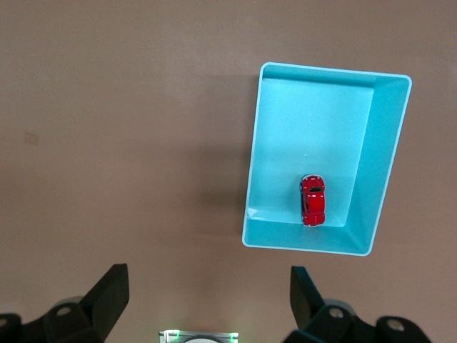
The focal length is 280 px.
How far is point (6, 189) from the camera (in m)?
0.592
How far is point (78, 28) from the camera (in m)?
0.514
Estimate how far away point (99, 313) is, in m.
0.117
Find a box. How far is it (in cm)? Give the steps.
Pixel: (382, 157)
Opposite edges: (251, 152), (390, 168)
Size in pixels = sqrt((390 - 251)^2 + (168 - 152)^2) = 140 px
Actual size ≈ 25.4 cm
Distance = focal length * actual size / size in pixels = 280 * 25.4 / 140 = 50.8 cm
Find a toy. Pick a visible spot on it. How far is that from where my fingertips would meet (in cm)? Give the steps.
Where the fingertips would meet: pixel (212, 273), depth ≈ 16.4 cm
Toy: pixel (313, 200), depth ≈ 55.0 cm
Ahead = object depth - fingertip depth = 55.0 - 16.4 = 38.6 cm
Right of the fingertips ≈ 17.6 cm
Down from the fingertips ≈ -0.4 cm
Total distance = sqrt(ahead^2 + right^2 + down^2) = sqrt(38.6^2 + 17.6^2 + (-0.4)^2) = 42.4 cm
